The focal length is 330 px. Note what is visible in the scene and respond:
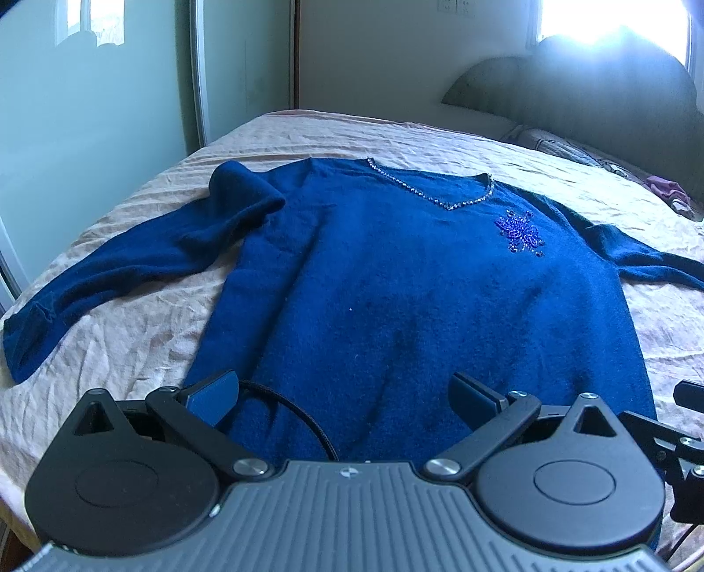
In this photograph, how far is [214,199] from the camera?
32.2 cm

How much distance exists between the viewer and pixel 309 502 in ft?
0.167

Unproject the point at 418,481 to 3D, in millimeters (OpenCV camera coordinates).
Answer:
(14, 37, 56)

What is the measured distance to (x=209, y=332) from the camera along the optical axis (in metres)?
0.198

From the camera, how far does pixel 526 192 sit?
16.66 inches

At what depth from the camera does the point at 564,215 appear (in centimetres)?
38.2

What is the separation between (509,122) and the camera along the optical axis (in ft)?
4.162

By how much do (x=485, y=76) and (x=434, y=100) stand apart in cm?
28.5

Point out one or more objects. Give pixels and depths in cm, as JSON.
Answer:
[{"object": "bed", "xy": [132, 352], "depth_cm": 18.3}]

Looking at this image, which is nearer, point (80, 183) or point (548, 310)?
point (548, 310)

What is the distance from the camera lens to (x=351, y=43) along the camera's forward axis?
122.2cm

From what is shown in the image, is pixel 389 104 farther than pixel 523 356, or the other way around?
pixel 389 104

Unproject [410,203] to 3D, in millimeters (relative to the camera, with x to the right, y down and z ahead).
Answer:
(71, -105, 365)

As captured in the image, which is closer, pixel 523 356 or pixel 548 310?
pixel 523 356

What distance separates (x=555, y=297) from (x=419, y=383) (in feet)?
0.524

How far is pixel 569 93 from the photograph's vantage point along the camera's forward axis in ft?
3.512

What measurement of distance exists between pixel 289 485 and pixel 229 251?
24.8 cm

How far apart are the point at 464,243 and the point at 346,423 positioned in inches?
8.52
